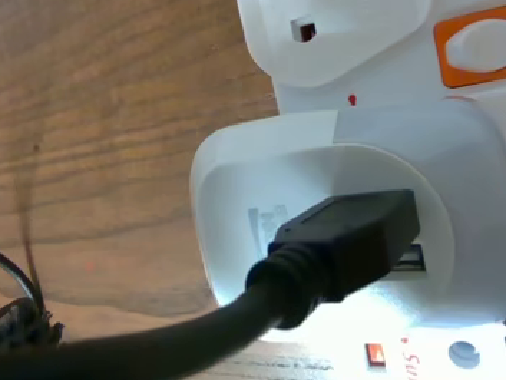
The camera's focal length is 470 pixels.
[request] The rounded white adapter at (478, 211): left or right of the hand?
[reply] right
